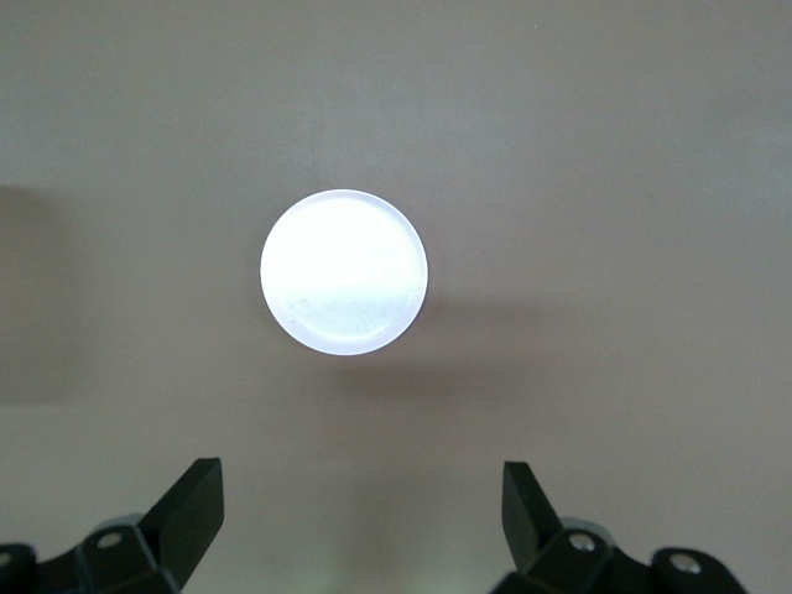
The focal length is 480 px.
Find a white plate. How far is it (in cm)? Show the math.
Pixel: (344, 271)
Endpoints: (260, 272), (427, 272)
Size in the image = 427 - 260 = 167 px
Actual size ≈ 18.7 cm
Depth = focal length · actual size / size in the image = 480 · 18.7 / 167 = 53.7 cm
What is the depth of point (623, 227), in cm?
54.0
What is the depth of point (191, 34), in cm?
50.5
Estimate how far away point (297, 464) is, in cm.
59.1
